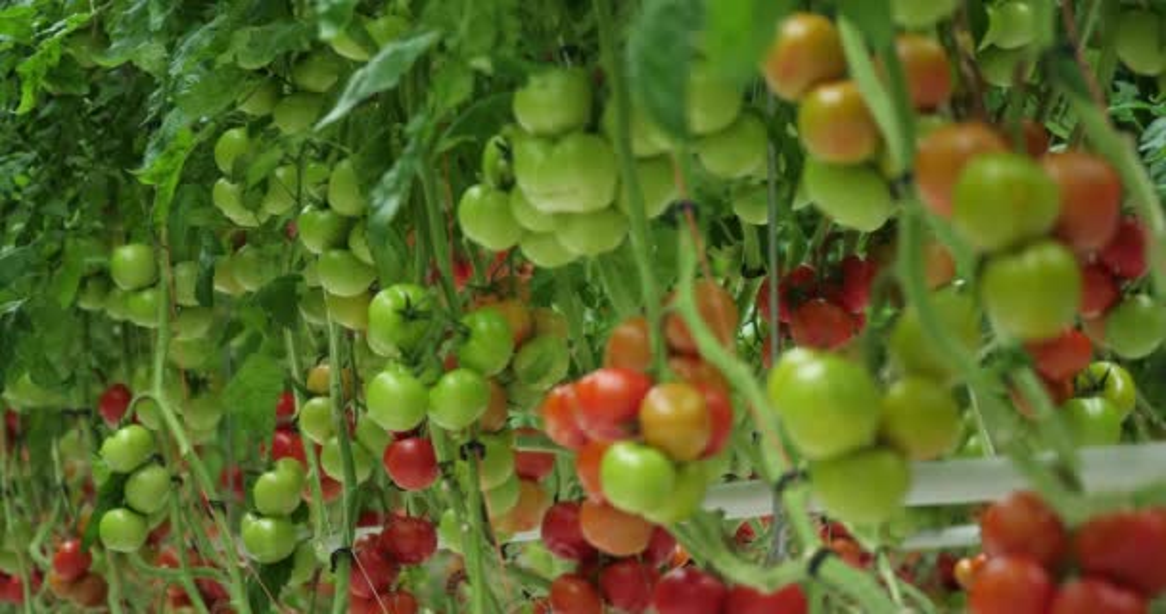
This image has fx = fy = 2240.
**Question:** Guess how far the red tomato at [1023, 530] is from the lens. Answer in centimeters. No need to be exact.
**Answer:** 150 cm

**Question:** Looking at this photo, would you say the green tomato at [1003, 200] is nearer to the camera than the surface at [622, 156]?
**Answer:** yes

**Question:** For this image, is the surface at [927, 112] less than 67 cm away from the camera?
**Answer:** no

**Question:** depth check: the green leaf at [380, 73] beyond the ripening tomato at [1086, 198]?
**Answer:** yes

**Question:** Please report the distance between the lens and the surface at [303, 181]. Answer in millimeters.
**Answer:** 2505 mm

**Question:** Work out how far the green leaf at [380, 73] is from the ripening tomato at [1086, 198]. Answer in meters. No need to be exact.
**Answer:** 0.64 m

